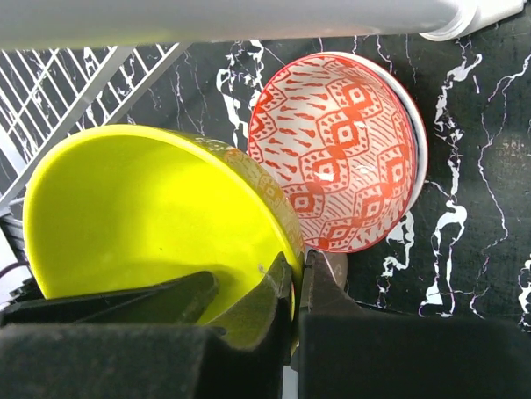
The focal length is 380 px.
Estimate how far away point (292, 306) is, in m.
0.117
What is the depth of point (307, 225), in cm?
26.1
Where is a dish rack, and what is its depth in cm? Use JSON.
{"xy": [45, 94], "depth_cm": 46.2}
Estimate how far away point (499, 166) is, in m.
0.250
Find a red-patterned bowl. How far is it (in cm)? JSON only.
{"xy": [332, 140], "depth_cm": 27.3}
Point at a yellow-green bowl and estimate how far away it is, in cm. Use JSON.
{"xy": [156, 206], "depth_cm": 17.5}
